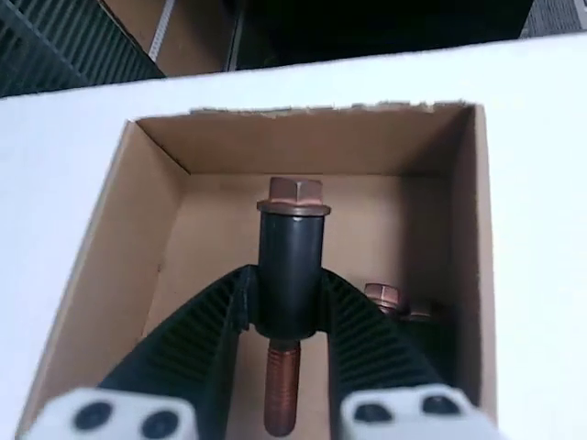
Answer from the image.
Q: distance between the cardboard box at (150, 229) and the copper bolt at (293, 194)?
12.0 centimetres.
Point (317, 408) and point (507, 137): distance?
15.5 centimetres.
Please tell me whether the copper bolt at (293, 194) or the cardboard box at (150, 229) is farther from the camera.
The cardboard box.
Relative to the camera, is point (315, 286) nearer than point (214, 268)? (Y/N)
Y.
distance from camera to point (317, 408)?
17.6 centimetres.
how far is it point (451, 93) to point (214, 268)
15.6 centimetres.
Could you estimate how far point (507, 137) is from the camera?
20.3 centimetres.
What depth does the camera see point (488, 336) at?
13.0 centimetres.
